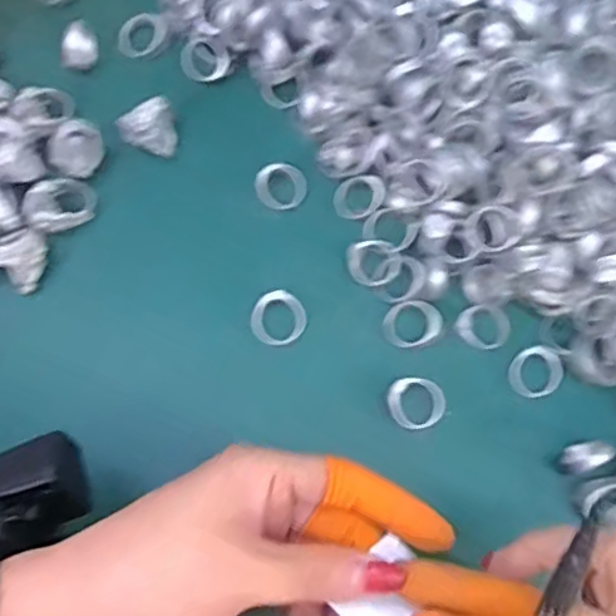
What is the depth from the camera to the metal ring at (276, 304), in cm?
37.1
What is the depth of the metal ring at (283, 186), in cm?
39.0
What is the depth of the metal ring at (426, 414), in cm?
36.0
